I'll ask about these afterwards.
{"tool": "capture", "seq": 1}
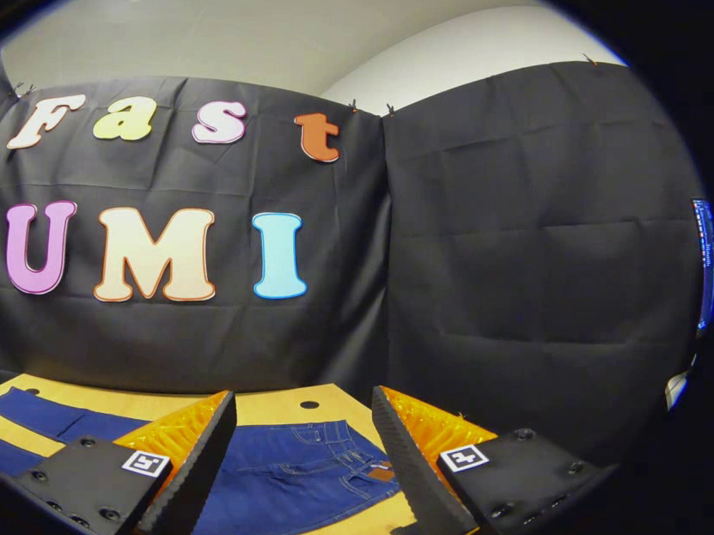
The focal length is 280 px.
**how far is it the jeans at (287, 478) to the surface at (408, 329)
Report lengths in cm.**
75.6

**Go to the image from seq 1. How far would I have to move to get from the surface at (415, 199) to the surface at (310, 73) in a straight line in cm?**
233.5

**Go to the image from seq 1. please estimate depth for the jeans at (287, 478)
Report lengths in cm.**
33.5

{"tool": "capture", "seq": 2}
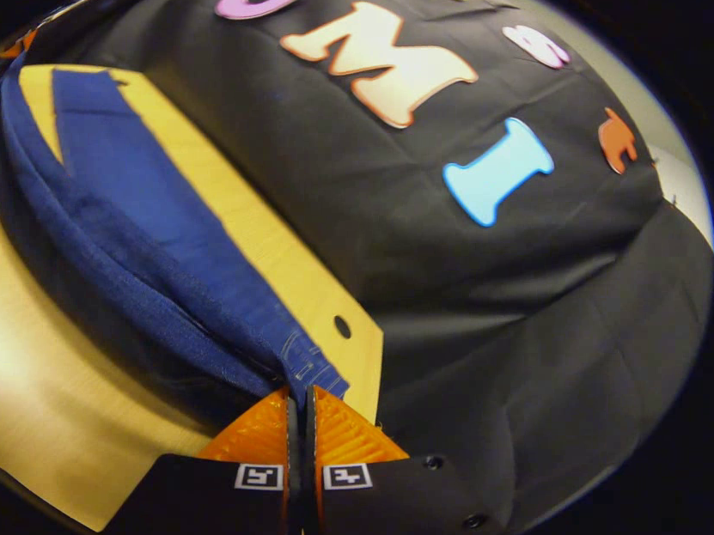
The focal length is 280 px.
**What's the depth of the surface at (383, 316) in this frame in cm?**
71.5

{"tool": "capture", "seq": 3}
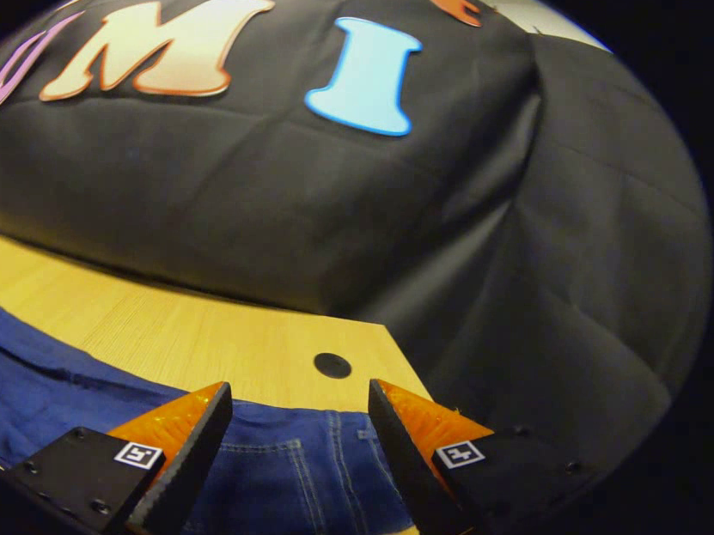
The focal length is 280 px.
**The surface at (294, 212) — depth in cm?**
38.0

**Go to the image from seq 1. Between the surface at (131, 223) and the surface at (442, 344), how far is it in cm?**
111.6

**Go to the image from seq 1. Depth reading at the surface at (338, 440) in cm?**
50.0

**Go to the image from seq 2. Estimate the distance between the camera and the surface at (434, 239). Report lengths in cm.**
58.2

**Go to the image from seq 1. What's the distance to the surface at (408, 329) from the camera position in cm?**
101.2

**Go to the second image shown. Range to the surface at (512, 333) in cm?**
69.7

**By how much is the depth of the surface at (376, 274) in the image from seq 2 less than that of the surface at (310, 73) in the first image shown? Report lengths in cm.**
152.8

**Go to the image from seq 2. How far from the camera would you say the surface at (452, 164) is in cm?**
51.7

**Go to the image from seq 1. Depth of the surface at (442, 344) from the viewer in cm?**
91.8

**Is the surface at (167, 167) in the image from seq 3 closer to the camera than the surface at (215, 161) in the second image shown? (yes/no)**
yes

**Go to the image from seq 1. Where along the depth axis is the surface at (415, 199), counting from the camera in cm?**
107.7

